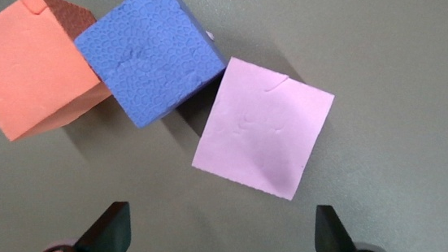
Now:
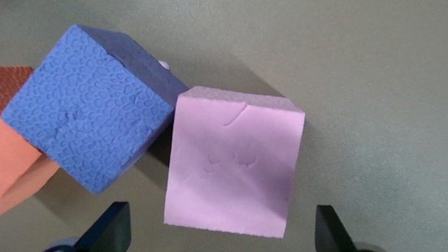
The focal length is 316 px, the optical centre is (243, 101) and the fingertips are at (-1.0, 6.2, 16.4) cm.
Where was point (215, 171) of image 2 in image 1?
[247, 128]
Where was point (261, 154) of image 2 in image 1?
[289, 123]
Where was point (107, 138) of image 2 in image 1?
[161, 80]
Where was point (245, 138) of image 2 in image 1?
[279, 106]
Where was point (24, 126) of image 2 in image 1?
[92, 54]
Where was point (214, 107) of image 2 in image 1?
[259, 73]
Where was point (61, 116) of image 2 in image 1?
[126, 52]
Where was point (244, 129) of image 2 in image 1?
[280, 98]
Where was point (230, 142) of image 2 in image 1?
[266, 107]
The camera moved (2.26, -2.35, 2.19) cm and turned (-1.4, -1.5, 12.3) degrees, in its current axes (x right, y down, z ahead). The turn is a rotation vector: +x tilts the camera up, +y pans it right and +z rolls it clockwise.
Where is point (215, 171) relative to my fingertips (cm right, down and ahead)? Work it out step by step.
Match in image 1: (247, 128)
Lens distortion: small
Corrected for the turn = (247, 128) rotated by (1.4, 1.5, -12.3) degrees = (260, 118)
Shift in y = 118 − 171 = -53 px
Pixels from centre = 118 − 101 = 17 px
Depth = (focal length × move down − pixels from centre × move ahead) ÷ shift = (316 × (-2.35) − 17 × 2.19) ÷ (-53) = (-742.6 − 37.23) ÷ (-53) = -779.83 ÷ (-53) = 14.7 cm
Right of the camera = (x − centre x) × depth ÷ focal length = (215 − 243) × 14.7 ÷ 316 = -1.3 cm
Down from the camera = (y − centre y) × depth ÷ focal length = (171 − 101) × 14.7 ÷ 316 = 3.3 cm
From the fingertips = (right, down, depth) − fingertips = (-1.3, 3.3, 14.7) − (-1.0, 6.2, 16.4) = (-0.3, -2.9, -1.7) cm
Is that point where the fingertips would close? no
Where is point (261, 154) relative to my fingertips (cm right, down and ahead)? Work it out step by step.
Match in image 1: (289, 123)
Lens distortion: small
Corrected for the turn = (289, 123) rotated by (1.4, 1.5, -12.3) degrees = (300, 104)
Shift in y = 104 − 154 = -50 px
Pixels from centre = 104 − 101 = 3 px
Depth = (focal length × move down − pixels from centre × move ahead) ÷ shift = (316 × (-2.35) − 3 × 2.19) ÷ (-50) = (-742.6 − 6.57) ÷ (-50) = -749.17 ÷ (-50) = 15.0 cm
Right of the camera = (x − centre x) × depth ÷ focal length = (261 − 243) × 15.0 ÷ 316 = 0.9 cm
Down from the camera = (y − centre y) × depth ÷ focal length = (154 − 101) × 15.0 ÷ 316 = 2.5 cm
From the fingertips = (right, down, depth) − fingertips = (0.9, 2.5, 15.0) − (-1.0, 6.2, 16.4) = (1.9, -3.7, -1.4) cm
Is that point where the fingertips would close? no
